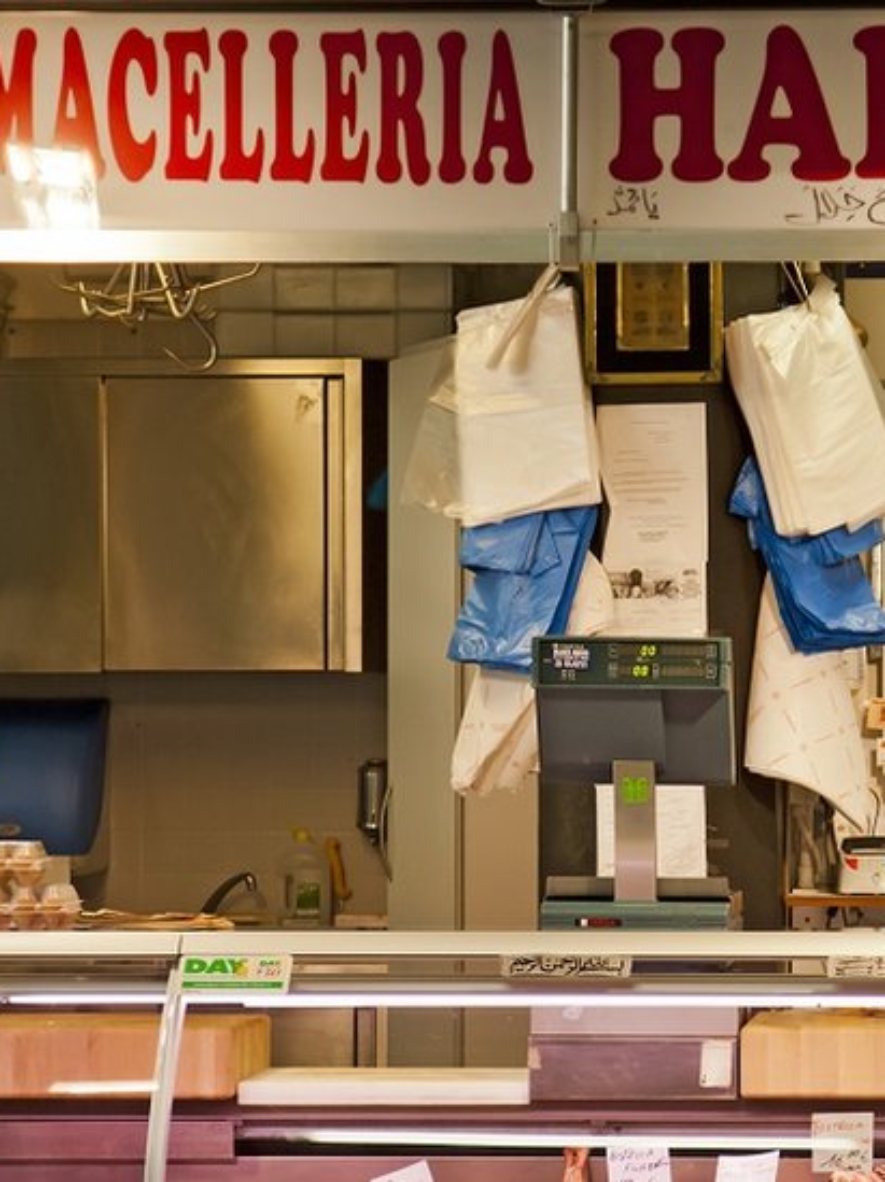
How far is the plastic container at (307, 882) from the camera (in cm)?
698.8
